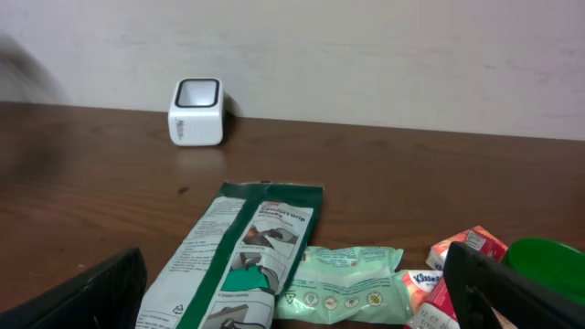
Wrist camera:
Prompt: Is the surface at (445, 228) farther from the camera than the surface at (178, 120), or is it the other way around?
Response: the surface at (178, 120)

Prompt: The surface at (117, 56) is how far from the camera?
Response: 599 millimeters

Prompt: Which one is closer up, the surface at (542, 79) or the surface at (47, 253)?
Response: the surface at (47, 253)

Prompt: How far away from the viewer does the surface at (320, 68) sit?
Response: 566 millimeters

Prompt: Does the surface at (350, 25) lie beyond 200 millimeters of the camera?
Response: yes

